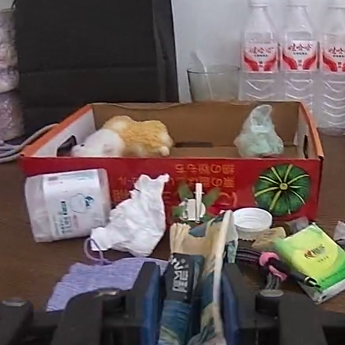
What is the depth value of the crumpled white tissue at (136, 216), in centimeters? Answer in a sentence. From where the picture was taken, the crumpled white tissue at (136, 216) is about 39.1 centimeters away.
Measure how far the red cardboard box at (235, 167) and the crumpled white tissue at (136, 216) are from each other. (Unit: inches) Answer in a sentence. The distance of the red cardboard box at (235, 167) from the crumpled white tissue at (136, 216) is about 4.3 inches.
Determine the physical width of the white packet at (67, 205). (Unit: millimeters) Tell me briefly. The white packet at (67, 205) has a width of 82 millimeters.
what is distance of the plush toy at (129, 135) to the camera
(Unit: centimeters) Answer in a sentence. The camera is separated from the plush toy at (129, 135) by 59.0 centimeters.
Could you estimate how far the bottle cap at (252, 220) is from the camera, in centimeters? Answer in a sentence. The bottle cap at (252, 220) appears at a camera distance of 42.0 centimeters.
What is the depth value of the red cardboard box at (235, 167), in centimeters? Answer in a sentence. The range from the camera to the red cardboard box at (235, 167) is 42.3 centimeters.
